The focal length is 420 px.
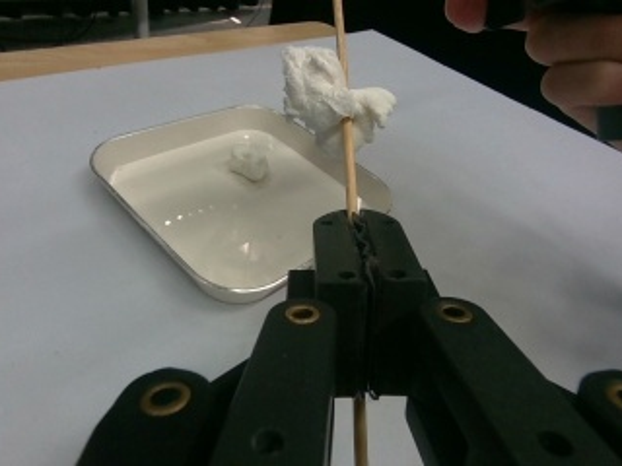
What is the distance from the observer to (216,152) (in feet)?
1.007

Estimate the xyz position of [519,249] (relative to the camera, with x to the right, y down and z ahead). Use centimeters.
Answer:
(15.0, 1.2, 30.0)

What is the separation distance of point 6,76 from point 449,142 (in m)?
0.403

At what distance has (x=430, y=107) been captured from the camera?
17.78 inches

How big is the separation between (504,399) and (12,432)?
17.7cm

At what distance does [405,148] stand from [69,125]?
0.267 meters

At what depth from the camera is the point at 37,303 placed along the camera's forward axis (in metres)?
0.195

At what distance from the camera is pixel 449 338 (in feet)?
0.219

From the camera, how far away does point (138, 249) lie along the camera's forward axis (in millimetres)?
231

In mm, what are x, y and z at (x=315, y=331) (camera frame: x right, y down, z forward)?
(1, 16, 69)

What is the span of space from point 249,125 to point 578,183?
0.309m

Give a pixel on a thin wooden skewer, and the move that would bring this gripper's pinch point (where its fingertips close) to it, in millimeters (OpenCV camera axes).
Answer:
(346, 121), offset (3, -48, 40)

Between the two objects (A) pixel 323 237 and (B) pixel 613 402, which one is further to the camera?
(A) pixel 323 237

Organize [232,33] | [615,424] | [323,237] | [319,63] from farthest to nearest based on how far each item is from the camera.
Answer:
[232,33]
[319,63]
[323,237]
[615,424]

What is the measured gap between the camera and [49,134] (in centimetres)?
28.8

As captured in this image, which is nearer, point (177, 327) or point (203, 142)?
point (177, 327)

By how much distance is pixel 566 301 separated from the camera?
26.9cm

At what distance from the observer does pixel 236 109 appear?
32.6 centimetres
